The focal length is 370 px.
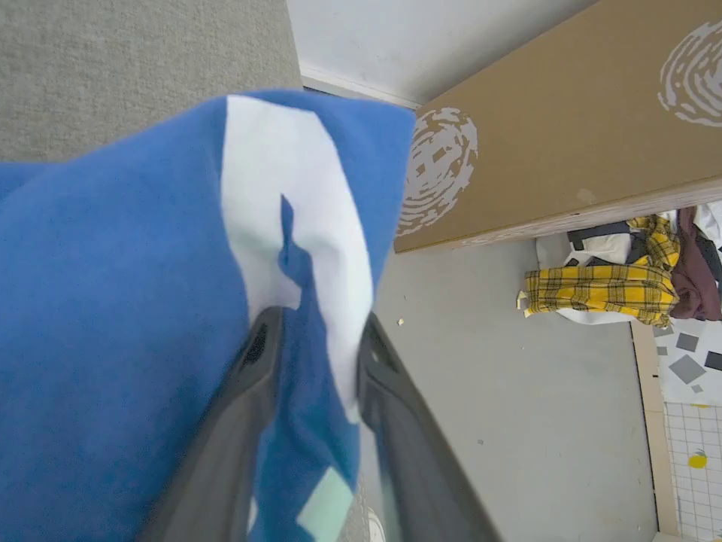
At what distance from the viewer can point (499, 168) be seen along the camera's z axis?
1.819ft

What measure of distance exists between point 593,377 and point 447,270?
24.91 inches

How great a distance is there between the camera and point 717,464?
3.905 feet

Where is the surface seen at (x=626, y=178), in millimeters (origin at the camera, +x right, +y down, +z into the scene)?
(302, -106, 453)

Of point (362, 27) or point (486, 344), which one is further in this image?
point (486, 344)

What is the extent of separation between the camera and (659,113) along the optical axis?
1.402 ft

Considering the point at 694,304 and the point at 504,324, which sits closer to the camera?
the point at 504,324

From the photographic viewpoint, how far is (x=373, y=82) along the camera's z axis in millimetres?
638

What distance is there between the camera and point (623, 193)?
17.95 inches

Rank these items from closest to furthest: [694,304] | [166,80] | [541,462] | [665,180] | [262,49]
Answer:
[166,80] → [262,49] → [665,180] → [541,462] → [694,304]

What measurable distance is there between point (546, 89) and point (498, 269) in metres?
0.492

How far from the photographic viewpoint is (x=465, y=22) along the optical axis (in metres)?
0.530

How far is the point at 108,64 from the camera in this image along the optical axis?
0.127 m

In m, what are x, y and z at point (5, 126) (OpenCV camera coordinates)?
(-0.111, -0.045, 0.100)

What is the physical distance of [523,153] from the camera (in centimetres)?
53.0

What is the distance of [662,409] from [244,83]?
63.09 inches

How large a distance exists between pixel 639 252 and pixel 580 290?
0.573ft

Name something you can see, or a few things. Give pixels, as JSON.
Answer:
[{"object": "blue-and-white jersey shirt", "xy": [63, 301]}]
